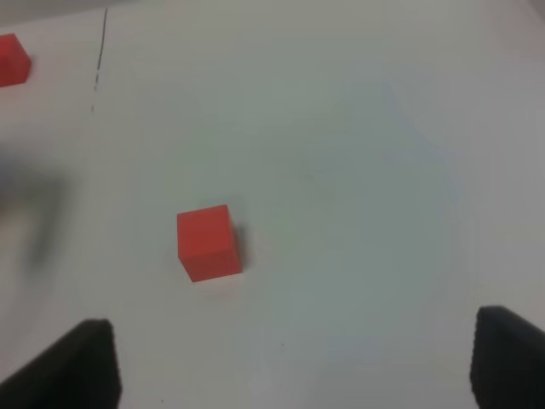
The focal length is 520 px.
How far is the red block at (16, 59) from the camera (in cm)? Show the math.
Real span ≈ 5.3 cm
Edge pixels: (16, 36), (16, 84)
Span in the image = 84 - 36 = 48 px
Depth = focal length · real span / span in the image = 520 · 5.3 / 48 = 57.4 cm
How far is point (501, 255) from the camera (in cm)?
39.2
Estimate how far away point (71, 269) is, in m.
0.421
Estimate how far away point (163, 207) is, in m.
0.457
